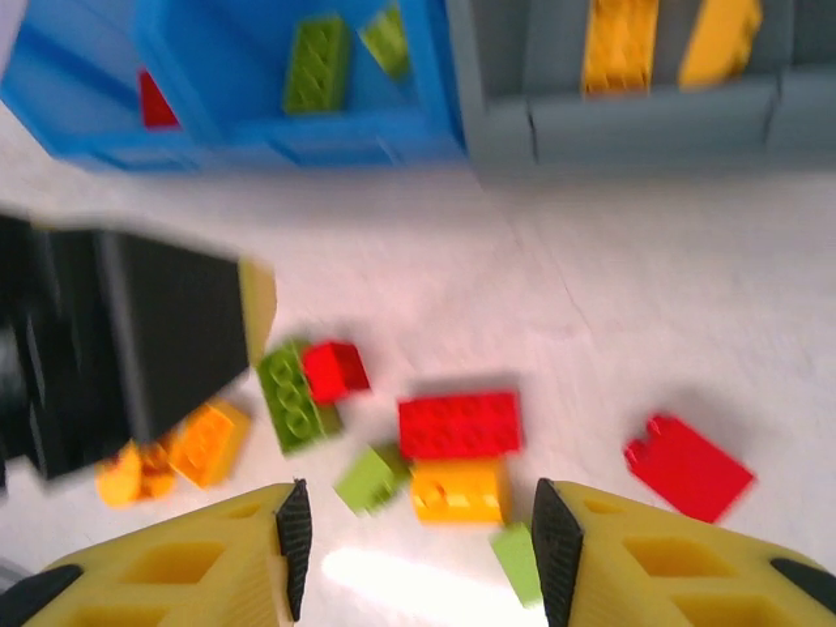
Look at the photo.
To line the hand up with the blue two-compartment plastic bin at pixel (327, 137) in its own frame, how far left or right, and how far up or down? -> Left by 4.8 centimeters and up by 3.6 centimeters.
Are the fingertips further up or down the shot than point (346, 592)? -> Up.
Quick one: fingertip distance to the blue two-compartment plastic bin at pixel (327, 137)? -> Around 23.0 centimeters.
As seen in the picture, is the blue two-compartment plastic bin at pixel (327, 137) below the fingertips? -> No.
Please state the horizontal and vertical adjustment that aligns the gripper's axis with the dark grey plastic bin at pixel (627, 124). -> Right by 8.8 centimeters and up by 5.0 centimeters.
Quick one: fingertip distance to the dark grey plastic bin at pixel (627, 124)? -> Around 19.0 centimeters.
